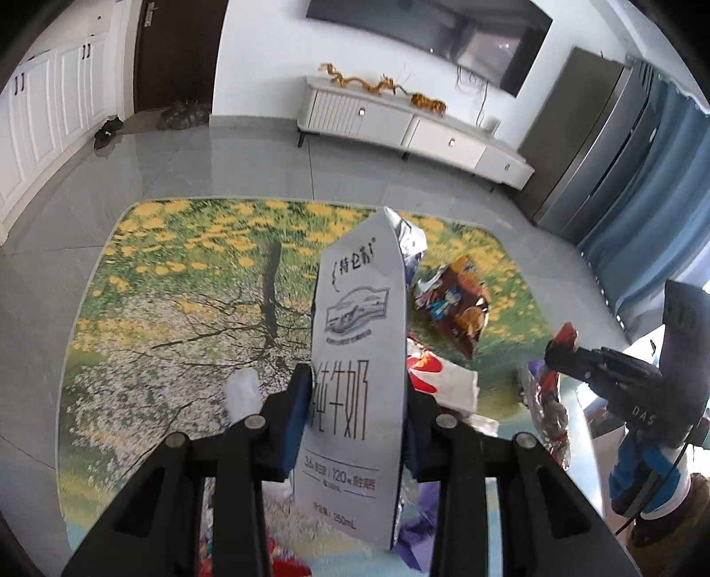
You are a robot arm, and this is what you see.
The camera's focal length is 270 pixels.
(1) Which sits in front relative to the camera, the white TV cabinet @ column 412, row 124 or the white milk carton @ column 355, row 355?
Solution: white milk carton
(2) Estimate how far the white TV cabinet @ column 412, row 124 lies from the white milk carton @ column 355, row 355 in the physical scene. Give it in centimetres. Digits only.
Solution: 171
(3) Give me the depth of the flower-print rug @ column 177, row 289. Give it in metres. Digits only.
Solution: 0.22
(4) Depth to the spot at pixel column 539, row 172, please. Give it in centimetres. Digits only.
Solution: 166
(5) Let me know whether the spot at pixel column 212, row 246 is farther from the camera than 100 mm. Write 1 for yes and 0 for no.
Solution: 1
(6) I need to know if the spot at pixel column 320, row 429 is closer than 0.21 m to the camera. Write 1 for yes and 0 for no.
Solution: 1
